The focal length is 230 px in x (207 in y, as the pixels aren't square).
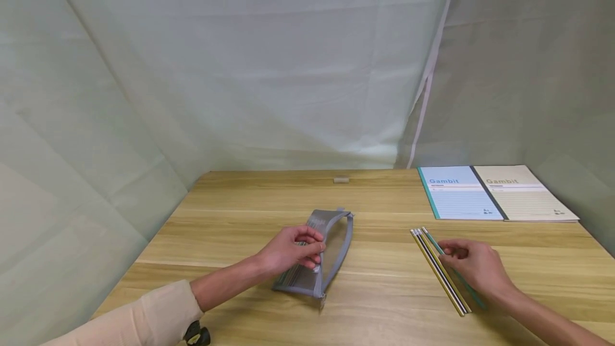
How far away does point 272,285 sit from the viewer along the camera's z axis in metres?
0.452

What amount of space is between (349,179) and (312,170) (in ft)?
0.424

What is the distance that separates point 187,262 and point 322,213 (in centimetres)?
33.2

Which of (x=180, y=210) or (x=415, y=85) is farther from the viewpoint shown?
(x=180, y=210)

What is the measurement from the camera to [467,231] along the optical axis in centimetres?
50.9

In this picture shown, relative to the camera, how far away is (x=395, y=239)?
51.1 cm

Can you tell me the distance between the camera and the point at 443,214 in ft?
1.793

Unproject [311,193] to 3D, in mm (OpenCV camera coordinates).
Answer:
(-16, 63, 653)

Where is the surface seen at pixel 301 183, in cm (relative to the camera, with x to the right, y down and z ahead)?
(-4.6, 3.3, 69.3)

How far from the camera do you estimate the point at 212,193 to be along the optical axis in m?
0.687

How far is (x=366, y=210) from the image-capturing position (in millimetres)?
584

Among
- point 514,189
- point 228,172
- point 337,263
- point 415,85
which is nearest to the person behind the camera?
point 337,263

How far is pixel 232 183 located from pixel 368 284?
50.6cm

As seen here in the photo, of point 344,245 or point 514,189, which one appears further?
point 514,189

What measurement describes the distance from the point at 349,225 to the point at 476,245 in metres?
0.245

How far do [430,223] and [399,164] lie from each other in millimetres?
225

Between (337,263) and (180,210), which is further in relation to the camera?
(180,210)

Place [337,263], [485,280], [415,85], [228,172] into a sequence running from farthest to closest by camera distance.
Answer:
[228,172], [415,85], [337,263], [485,280]

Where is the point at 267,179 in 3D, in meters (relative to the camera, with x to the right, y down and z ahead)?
(-0.159, 0.021, 0.725)

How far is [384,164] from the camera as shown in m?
0.696

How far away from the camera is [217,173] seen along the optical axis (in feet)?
2.490

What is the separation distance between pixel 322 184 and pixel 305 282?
0.311m

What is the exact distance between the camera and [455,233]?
50.7 centimetres
